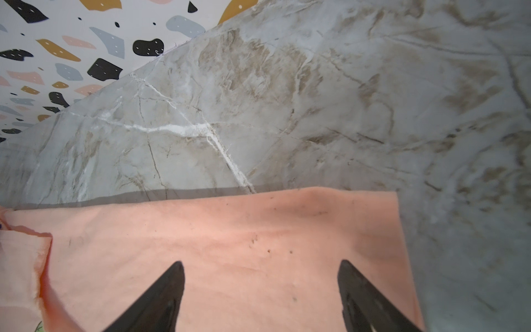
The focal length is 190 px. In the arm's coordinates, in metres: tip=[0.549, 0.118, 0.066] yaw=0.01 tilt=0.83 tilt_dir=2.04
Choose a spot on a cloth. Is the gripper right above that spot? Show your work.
Cloth: pixel (260, 248)
Spot straight below the gripper: (285, 255)
Error right in the picture ≈ -0.019 m
Error up in the picture ≈ 0.003 m
Picture right, in the arm's axes = (cos(yaw), sin(yaw)) = (cos(0.01), sin(0.01)) = (1.000, 0.010)
Picture up, in the arm's axes = (-sin(yaw), cos(yaw)) = (-0.010, 1.000)
Move = error right × picture right + error up × picture up = -0.019 × (1.000, 0.010) + 0.003 × (-0.010, 1.000) = (-0.019, 0.003) m
Goal = tip + move = (0.549, 0.118) + (-0.019, 0.003) = (0.530, 0.121) m
Distance to move = √((-0.019)² + 0.003²) = 0.019 m
Lined up (within 0.02 m)? 0.019 < 0.02, so yes
